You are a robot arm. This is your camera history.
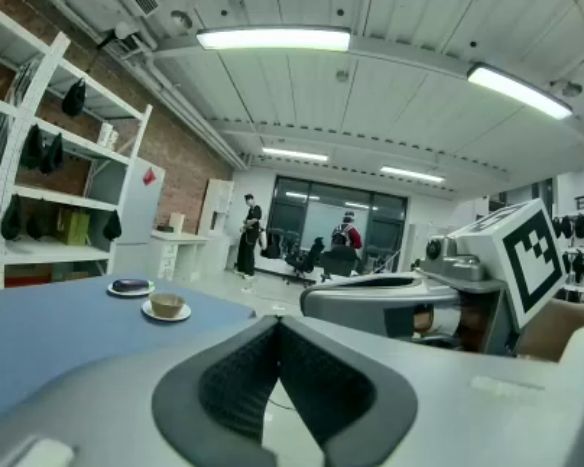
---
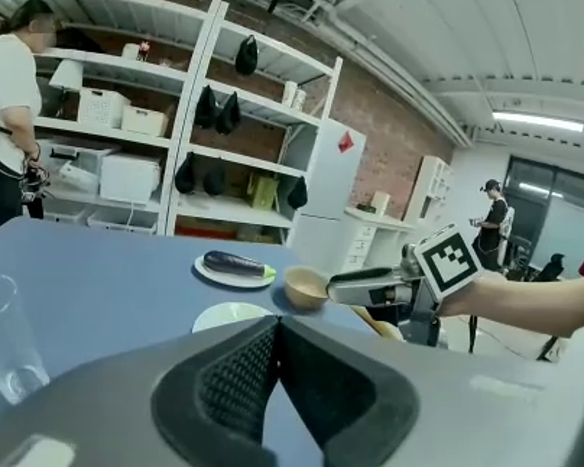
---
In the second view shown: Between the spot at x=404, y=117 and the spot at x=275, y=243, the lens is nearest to the spot at x=275, y=243.
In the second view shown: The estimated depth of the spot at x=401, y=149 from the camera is 2.96 metres.
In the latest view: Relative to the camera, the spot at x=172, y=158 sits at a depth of 1.15 metres.
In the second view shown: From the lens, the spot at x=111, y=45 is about 1.03 metres away.
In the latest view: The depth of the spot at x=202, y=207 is 1.44 metres.
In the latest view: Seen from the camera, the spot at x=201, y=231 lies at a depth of 1.97 metres.
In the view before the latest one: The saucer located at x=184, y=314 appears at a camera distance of 0.62 metres.
